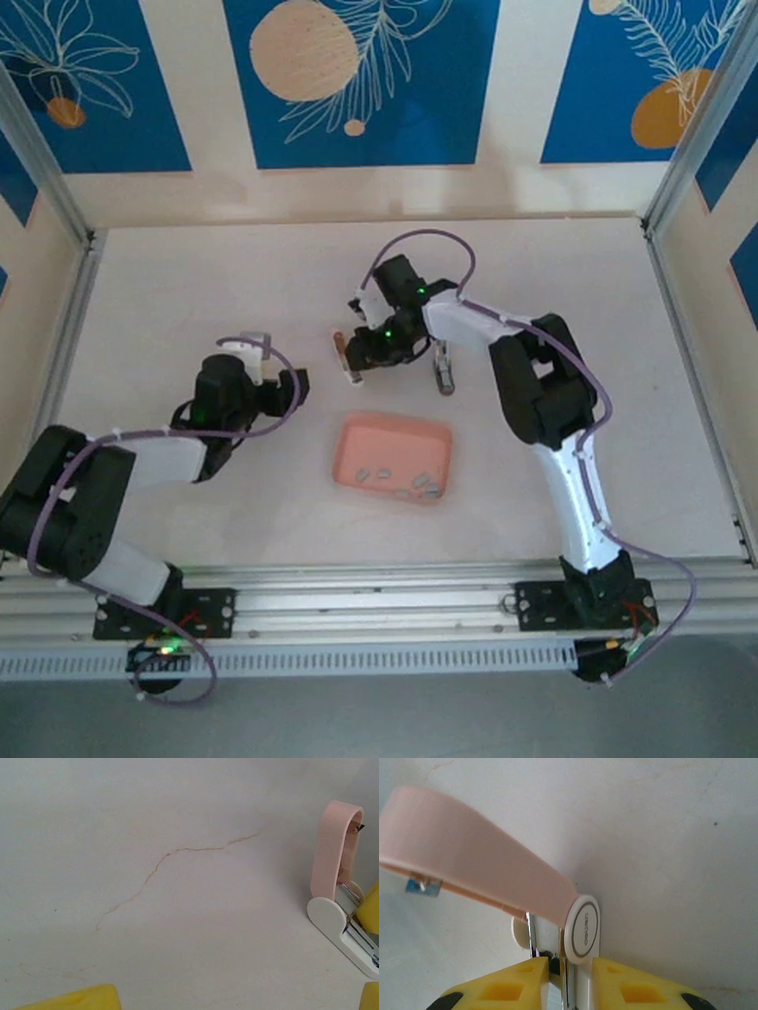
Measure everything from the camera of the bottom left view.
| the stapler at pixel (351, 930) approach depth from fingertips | 0.090 m. |
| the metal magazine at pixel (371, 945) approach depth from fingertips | 0.086 m. |
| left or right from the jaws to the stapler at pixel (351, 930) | Right. |
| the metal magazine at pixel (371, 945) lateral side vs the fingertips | Right. |
